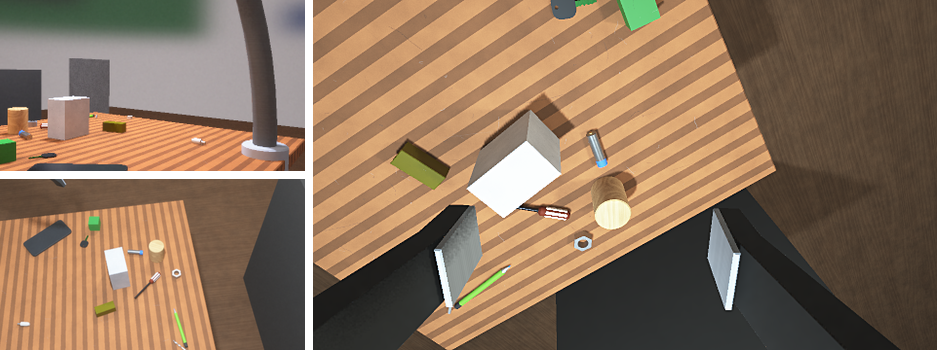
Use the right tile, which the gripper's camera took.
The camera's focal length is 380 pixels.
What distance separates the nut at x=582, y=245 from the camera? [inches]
Approx. 23.3 in

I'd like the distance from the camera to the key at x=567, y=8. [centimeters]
Approx. 42.4 cm

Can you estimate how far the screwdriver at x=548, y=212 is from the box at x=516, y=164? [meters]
Approx. 0.147 m

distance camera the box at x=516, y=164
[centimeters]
Approx. 40.9 cm

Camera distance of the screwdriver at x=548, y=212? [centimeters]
Approx. 54.1 cm

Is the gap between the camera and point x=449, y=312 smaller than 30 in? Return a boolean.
True

